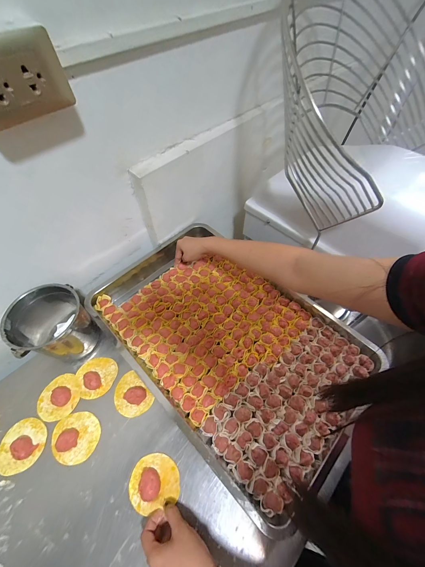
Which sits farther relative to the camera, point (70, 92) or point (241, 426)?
point (241, 426)

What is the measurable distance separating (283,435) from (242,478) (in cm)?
9.7

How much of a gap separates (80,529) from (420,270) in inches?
23.22

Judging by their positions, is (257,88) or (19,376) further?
(257,88)

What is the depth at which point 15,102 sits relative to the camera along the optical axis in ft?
0.94

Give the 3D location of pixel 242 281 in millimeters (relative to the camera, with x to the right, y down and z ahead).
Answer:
(75, -4, 583)

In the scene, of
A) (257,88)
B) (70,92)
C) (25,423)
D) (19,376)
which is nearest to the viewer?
(70,92)

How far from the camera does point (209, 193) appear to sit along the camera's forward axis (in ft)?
2.16

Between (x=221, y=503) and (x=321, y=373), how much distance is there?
0.948ft

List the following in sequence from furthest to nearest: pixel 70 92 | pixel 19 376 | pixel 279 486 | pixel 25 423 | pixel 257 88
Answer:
pixel 257 88 > pixel 19 376 > pixel 25 423 > pixel 279 486 > pixel 70 92

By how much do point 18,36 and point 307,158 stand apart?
1.411 feet

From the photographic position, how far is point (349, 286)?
284mm

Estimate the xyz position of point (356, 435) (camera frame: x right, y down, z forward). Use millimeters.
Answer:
(143, 152, 225)

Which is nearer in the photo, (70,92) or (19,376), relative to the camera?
(70,92)

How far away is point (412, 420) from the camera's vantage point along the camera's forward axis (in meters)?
0.18

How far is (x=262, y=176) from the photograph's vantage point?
0.77 metres

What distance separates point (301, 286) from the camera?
0.36m

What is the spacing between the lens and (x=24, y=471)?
1.315 ft

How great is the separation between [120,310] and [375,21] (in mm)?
874

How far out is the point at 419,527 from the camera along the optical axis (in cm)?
14.7

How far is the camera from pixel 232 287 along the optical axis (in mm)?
575

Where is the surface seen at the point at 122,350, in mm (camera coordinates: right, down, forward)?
(-187, 140, 485)

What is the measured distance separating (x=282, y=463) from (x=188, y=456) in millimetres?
166
